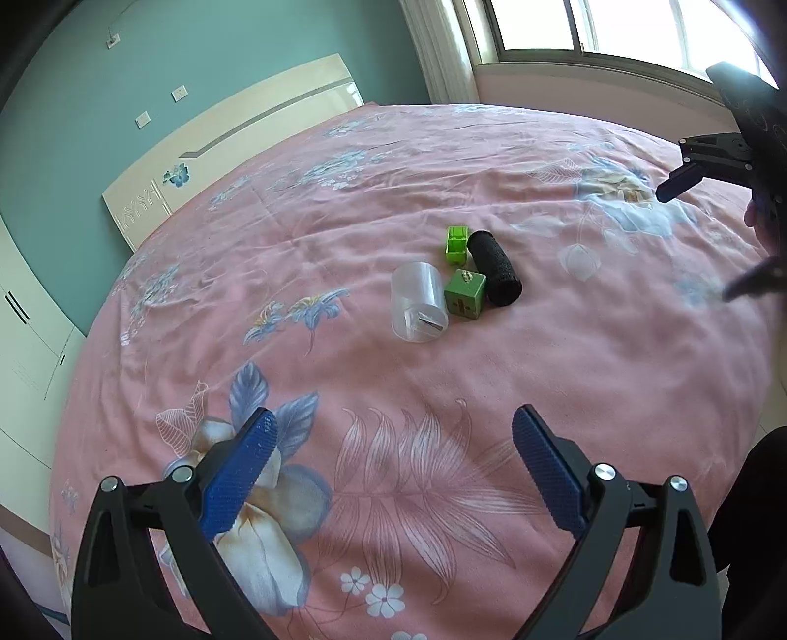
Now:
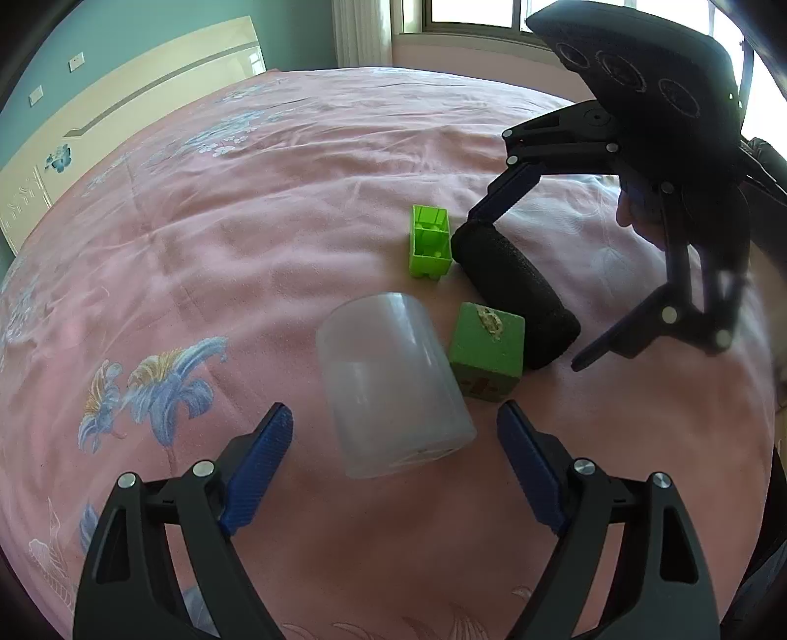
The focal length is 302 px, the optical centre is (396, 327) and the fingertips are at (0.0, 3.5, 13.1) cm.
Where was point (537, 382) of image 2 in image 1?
[499, 311]
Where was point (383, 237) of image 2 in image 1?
[435, 244]
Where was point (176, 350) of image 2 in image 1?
[321, 294]
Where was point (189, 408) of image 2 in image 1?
[328, 314]
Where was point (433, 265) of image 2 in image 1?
[458, 257]
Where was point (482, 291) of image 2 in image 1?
[478, 267]
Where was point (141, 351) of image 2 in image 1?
[298, 296]
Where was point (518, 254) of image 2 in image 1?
[495, 246]
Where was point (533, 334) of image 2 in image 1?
[489, 283]
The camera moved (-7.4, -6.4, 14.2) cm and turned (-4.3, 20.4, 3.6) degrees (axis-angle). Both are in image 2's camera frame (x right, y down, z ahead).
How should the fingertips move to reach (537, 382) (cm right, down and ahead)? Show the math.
Same point in image 1: (499, 311)
Lens distortion: small
Without the rotation = (499, 311) rotated by (4.3, -20.4, -3.6) degrees = (386, 287)
Shift in x = 386 - 537 = -151 px
Pixels from centre = 386 - 396 = -10 px
Depth = (focal length × move right - pixels from centre × move ahead) / shift = (302 × (-7.4) - (-10) × 14.2) / (-151) = (-2234.8 - (-142)) / (-151) = -2092.8 / (-151) = 13.9 cm
Right of the camera ≈ 7.2 cm
Down from the camera ≈ 2.8 cm
From the fingertips = (right, down, depth) - fingertips = (7.2, 2.8, 13.9) - (0.0, 3.5, 13.1) = (7.2, -0.7, 0.8) cm
Between the fingers? no
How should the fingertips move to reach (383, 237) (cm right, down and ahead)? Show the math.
Same point in image 1: (435, 244)
Lens distortion: small
Without the rotation = (435, 244) rotated by (4.3, -20.4, -3.6) degrees = (319, 218)
Shift in x = 319 - 383 = -64 px
Pixels from centre = 319 - 396 = -77 px
Depth = (focal length × move right - pixels from centre × move ahead) / shift = (302 × (-7.4) - (-77) × 14.2) / (-64) = (-2234.8 - (-1093.4)) / (-64) = -1141.4 / (-64) = 17.8 cm
Right of the camera ≈ -0.8 cm
Down from the camera ≈ -5.5 cm
From the fingertips = (right, down, depth) - fingertips = (-0.8, -5.5, 17.8) - (0.0, 3.5, 13.1) = (-0.8, -9.0, 4.7) cm
Between the fingers? no
